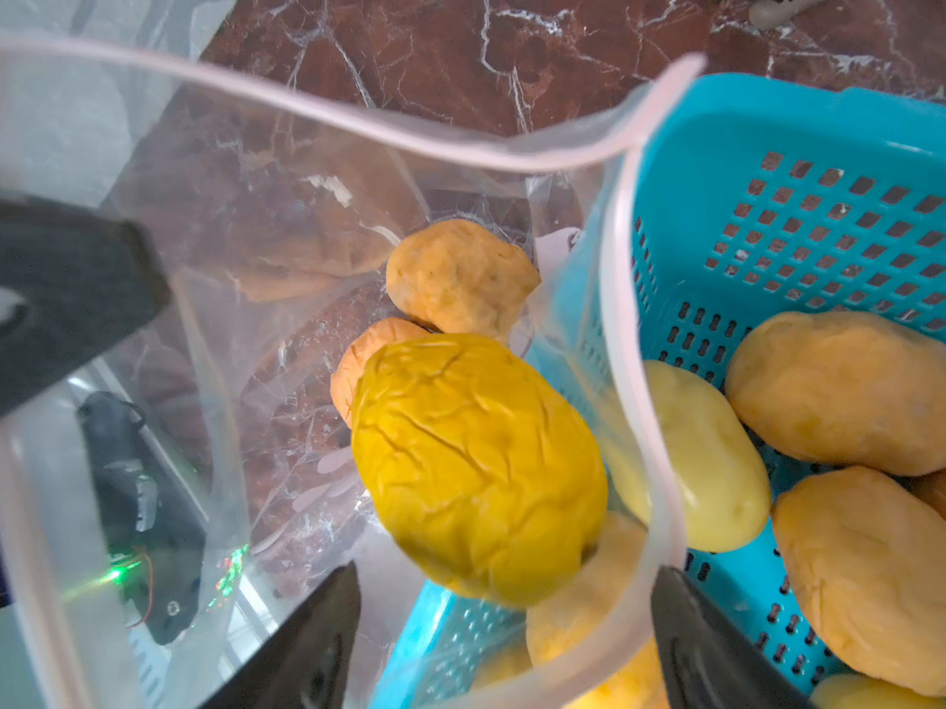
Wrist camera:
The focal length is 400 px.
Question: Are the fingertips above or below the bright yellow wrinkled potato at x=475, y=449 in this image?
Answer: The fingertips appear below the bright yellow wrinkled potato at x=475, y=449 in the image.

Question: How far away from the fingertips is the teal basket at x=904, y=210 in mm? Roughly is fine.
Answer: roughly 185 millimeters

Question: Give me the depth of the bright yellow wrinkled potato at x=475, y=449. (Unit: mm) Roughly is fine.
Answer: Approximately 92 millimeters.

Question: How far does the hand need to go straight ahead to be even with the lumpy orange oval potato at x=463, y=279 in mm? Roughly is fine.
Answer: 140 millimeters along the approach axis.

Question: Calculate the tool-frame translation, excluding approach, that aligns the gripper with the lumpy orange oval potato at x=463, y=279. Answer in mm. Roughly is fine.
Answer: The in-plane displacement from the gripper axis to the lumpy orange oval potato at x=463, y=279 amounts to 23 millimeters to the left and 29 millimeters up.

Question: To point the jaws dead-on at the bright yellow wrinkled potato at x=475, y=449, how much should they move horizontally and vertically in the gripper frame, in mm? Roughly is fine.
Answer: In the gripper frame, pointing the fingers straight at the bright yellow wrinkled potato at x=475, y=449 calls for a shift of 7 millimeters to the left and 29 millimeters up.

